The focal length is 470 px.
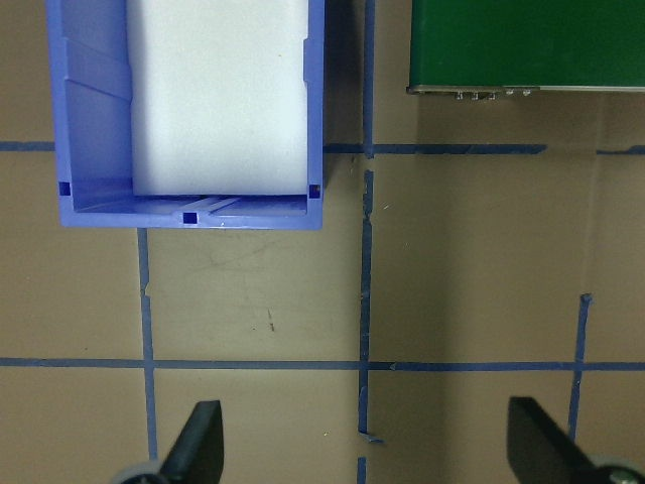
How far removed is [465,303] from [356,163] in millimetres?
192

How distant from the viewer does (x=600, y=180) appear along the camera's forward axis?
485 millimetres

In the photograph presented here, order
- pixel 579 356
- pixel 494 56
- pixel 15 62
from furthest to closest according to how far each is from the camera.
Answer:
pixel 579 356, pixel 15 62, pixel 494 56

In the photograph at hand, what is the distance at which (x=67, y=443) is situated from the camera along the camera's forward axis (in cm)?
54.6

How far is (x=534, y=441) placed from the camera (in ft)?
0.400

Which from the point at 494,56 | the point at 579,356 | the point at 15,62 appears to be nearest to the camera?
the point at 494,56

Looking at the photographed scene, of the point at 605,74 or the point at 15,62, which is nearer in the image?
the point at 605,74

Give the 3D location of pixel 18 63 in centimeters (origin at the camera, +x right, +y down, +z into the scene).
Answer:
(-31.4, -18.3, 47.4)

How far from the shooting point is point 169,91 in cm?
44.7

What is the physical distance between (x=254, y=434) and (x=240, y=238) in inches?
9.05

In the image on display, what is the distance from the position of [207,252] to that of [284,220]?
0.180 m

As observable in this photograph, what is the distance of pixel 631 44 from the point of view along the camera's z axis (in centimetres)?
39.8

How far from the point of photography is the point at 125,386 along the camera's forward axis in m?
0.533

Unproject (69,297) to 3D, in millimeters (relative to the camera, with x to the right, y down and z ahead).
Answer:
(-285, 62, 516)

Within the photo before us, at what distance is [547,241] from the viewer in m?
0.497

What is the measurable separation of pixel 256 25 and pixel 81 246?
29.7cm

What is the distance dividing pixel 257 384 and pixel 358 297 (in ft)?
0.501

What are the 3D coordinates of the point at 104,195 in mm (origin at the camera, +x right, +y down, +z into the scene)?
(-193, -41, 406)

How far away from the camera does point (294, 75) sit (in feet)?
1.454

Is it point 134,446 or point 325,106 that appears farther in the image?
point 134,446

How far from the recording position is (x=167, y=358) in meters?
0.526

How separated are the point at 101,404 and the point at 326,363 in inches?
10.41

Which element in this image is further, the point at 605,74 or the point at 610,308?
the point at 610,308
